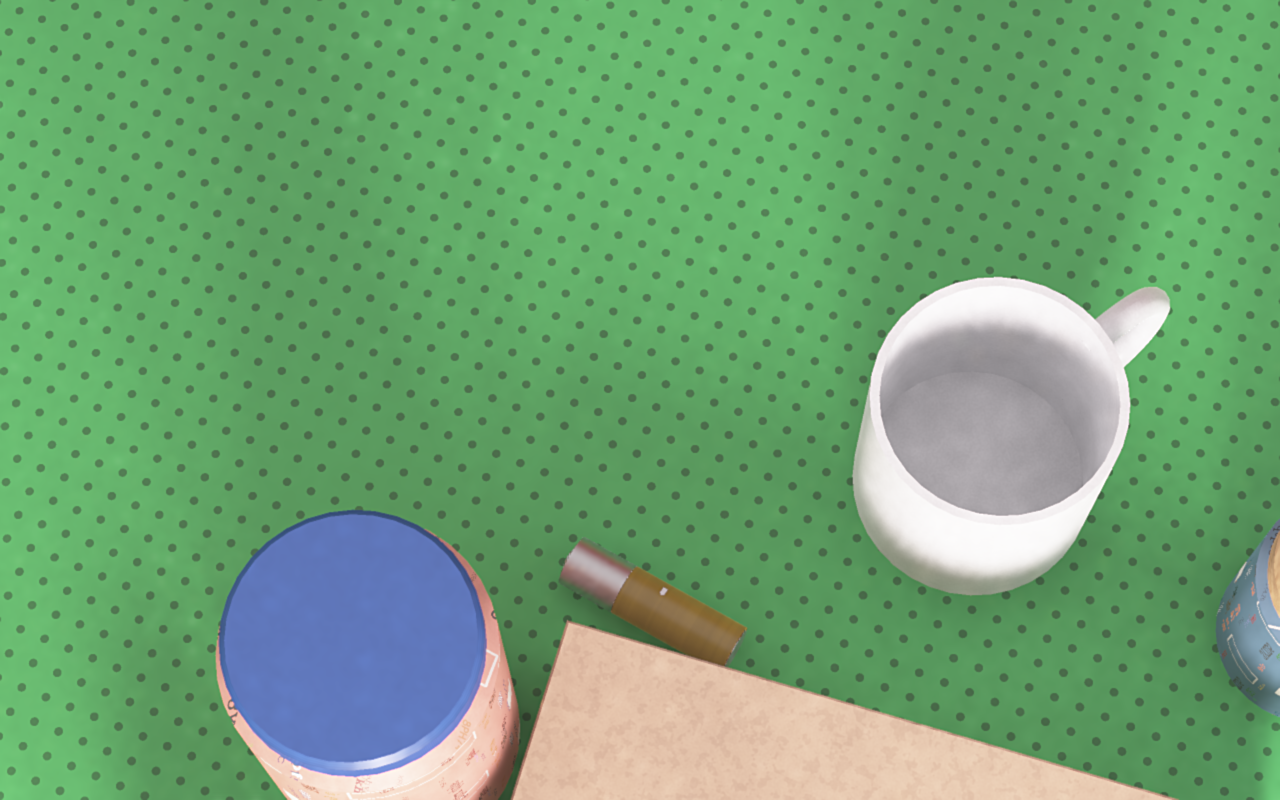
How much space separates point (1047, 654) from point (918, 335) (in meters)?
0.12

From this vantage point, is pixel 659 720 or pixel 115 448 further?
pixel 115 448

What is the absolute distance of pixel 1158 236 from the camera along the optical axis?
3.508ft

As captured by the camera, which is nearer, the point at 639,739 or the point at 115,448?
the point at 639,739

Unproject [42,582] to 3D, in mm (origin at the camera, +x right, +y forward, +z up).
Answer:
(-208, 1036, -64)

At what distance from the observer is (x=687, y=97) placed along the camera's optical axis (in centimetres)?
108.7

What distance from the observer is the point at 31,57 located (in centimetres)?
109.5

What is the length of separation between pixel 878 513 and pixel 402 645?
0.20m

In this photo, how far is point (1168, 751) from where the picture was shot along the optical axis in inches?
39.92

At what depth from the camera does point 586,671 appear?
95.6cm

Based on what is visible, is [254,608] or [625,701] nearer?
[254,608]

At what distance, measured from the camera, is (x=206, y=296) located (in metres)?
1.07

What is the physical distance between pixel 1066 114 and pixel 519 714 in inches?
11.66

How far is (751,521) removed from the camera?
103.9 cm

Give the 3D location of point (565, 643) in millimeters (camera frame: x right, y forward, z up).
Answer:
(-24, 958, -79)

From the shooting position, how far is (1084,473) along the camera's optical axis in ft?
3.39

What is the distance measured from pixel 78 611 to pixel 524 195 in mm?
217
